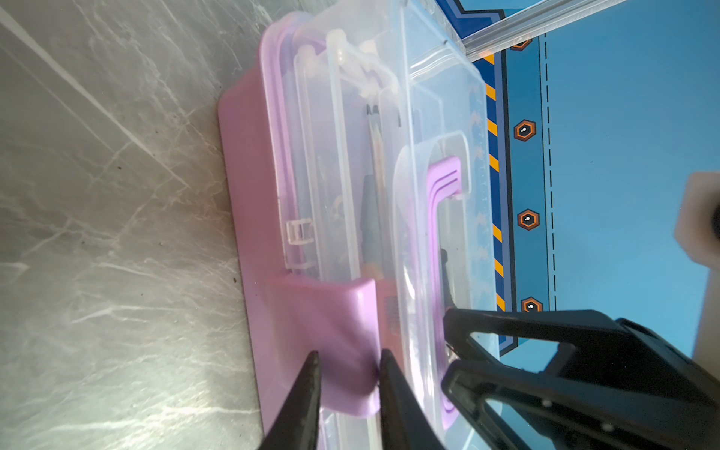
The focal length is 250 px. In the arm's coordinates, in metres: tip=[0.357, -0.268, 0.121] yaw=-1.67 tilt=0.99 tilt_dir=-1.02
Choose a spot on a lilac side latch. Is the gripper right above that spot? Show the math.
Lilac side latch: pixel (330, 312)
Where the gripper would land: (348, 366)
Error right in the image ≈ -0.005 m
Error up in the image ≈ 0.019 m
Image right, in the arm's axes = (cos(yaw), sin(yaw)) = (cos(-1.67), sin(-1.67)) = (-0.099, -0.995)
Image up, in the arm's axes = (-sin(yaw), cos(yaw)) = (0.995, -0.099)
Move = error right × image right + error up × image up = -0.005 × (-0.099, -0.995) + 0.019 × (0.995, -0.099) = (0.019, 0.003) m
Goal = tip + move = (0.357, -0.268) + (0.019, 0.003) = (0.376, -0.265) m
Length of the move = √(0.019² + 0.003²) = 0.019 m
Lined up (within 0.02 m)? 0.019 < 0.02, so yes
